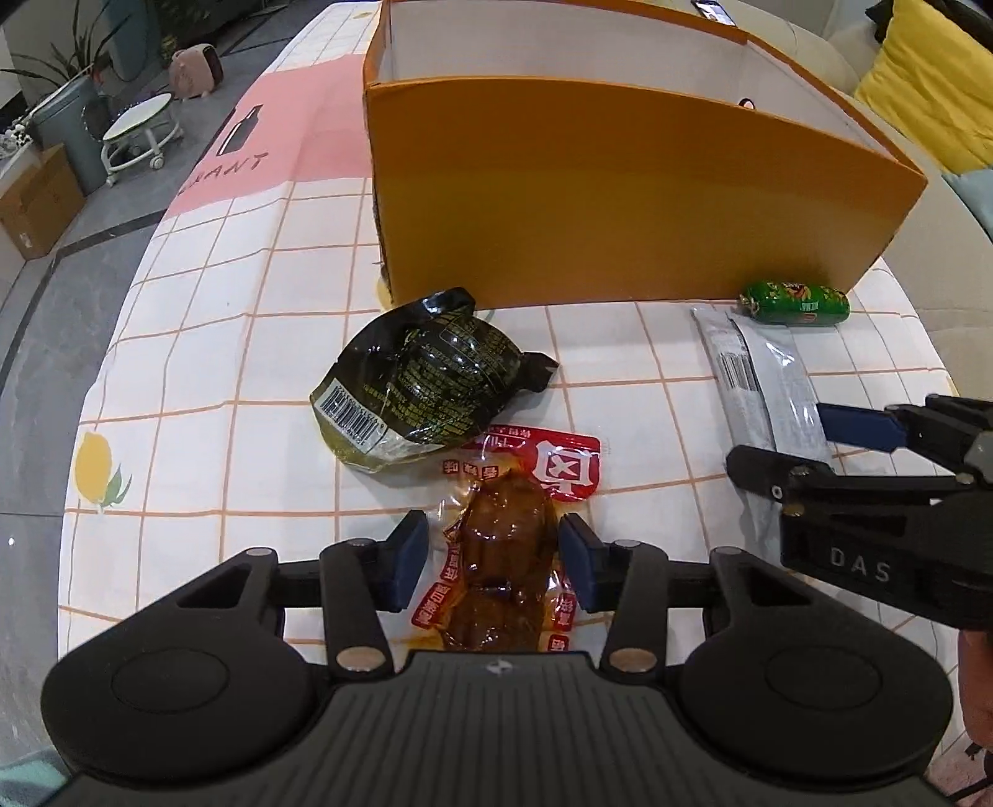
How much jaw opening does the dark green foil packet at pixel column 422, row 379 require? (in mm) I'd estimate 81 mm.
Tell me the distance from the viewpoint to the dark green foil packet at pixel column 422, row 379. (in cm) Approximately 16.9 cm.
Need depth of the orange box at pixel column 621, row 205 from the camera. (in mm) I'd estimate 167 mm.
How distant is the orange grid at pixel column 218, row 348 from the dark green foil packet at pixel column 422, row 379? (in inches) ~4.5 in
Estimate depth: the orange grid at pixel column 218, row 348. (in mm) 194 mm, roughly.
